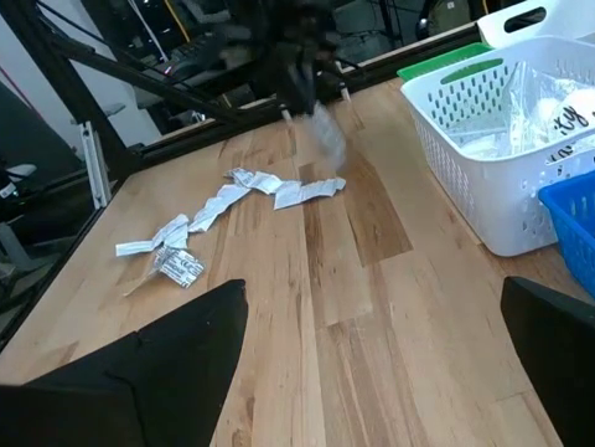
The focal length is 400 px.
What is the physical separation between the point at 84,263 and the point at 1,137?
4.912ft

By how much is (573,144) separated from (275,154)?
424 mm

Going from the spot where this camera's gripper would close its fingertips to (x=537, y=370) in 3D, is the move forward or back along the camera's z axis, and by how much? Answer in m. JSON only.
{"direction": "back", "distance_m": 0.022}

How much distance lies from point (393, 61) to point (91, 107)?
0.525 m

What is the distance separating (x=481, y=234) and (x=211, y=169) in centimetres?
45.3

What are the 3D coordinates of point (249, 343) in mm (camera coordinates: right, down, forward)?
(-34, 88, 301)

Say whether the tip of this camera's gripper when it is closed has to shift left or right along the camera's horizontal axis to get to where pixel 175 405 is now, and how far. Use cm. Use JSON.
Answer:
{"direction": "left", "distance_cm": 4.4}

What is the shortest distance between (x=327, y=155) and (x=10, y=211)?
2.144 ft

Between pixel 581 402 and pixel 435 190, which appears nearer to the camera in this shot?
pixel 581 402

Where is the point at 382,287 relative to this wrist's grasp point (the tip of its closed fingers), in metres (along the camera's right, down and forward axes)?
(0.040, 0.029, 0.186)

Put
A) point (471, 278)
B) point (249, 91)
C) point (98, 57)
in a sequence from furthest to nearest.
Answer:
1. point (249, 91)
2. point (98, 57)
3. point (471, 278)

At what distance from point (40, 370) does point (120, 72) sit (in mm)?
475

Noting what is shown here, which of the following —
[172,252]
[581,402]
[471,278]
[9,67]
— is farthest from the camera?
[9,67]

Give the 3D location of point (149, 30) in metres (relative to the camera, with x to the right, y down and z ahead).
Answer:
(-1.037, -1.366, 2.955)

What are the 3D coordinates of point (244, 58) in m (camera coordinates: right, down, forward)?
(-0.054, -0.174, 0.431)

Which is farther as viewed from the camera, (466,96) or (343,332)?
(466,96)

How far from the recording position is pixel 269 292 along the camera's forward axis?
34.0 centimetres

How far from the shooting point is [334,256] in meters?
0.345

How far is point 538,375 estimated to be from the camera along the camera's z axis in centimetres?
8.4

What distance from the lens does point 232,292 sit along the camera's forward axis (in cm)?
9.8

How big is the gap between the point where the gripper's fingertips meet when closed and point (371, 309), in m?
0.180

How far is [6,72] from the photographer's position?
296.9cm

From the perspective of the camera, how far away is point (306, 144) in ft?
1.885

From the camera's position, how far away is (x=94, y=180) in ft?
2.306

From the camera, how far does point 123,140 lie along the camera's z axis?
73.8 cm

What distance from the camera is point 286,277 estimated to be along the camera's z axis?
1.137ft
